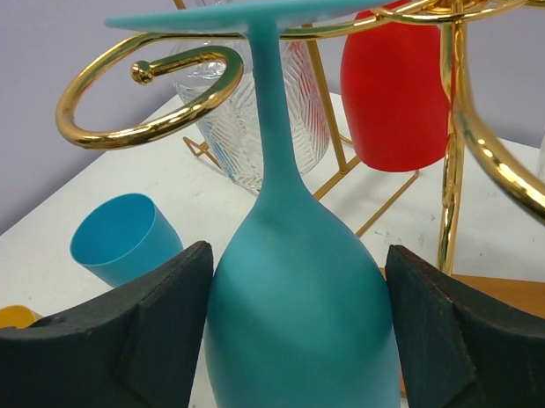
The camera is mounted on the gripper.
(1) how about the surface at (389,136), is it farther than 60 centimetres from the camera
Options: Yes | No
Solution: No
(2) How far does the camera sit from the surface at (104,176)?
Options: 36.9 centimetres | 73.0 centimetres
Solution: 73.0 centimetres
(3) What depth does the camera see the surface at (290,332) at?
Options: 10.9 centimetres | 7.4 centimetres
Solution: 10.9 centimetres
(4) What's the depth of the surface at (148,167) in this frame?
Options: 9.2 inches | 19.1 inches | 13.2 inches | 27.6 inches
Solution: 27.6 inches
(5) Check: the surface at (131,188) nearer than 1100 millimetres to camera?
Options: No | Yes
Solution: Yes
